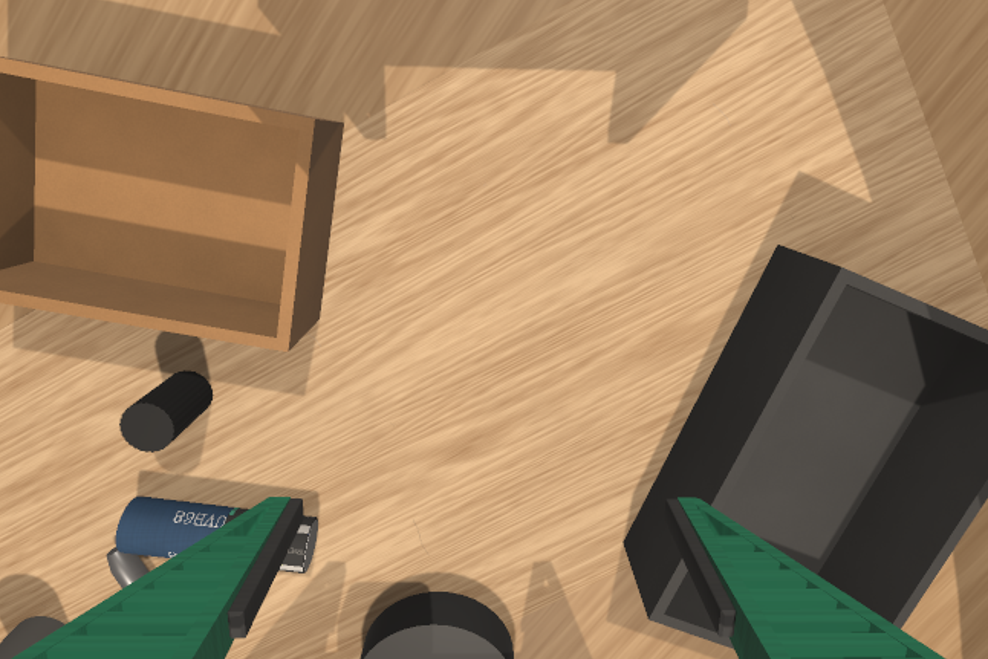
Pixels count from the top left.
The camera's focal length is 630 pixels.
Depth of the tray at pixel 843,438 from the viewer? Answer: 250 millimeters.
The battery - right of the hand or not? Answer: No.
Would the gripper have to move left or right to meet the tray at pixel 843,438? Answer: Right.
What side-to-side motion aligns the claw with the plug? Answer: Left: 144 millimeters.
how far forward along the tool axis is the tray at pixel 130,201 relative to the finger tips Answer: 115 millimeters.
